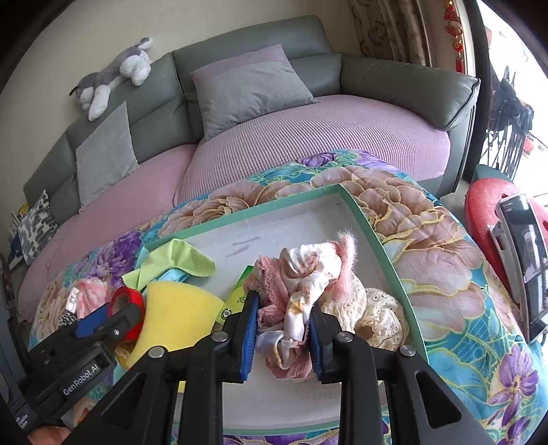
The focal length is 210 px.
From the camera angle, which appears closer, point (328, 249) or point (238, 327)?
point (238, 327)

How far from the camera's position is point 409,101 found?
454 mm

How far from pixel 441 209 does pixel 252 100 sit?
0.629m

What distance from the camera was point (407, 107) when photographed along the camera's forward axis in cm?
46.7

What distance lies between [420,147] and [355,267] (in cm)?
45.7

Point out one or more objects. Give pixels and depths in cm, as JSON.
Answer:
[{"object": "yellow sponge", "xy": [181, 308], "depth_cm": 15.9}]

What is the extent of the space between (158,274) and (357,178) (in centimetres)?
28.3

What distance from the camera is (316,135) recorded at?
1.374ft

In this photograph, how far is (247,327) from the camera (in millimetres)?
85

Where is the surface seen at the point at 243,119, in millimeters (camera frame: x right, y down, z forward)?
(-112, -399, 599)

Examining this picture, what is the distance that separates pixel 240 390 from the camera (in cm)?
14.1

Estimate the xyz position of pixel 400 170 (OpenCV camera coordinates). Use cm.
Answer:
(19.1, -11.1, 27.6)

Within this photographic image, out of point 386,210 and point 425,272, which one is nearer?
point 425,272

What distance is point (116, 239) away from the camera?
369 millimetres

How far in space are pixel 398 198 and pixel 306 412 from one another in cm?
24.6

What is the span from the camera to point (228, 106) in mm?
574

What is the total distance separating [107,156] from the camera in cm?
60.7

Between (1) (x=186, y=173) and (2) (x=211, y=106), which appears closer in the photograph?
(1) (x=186, y=173)
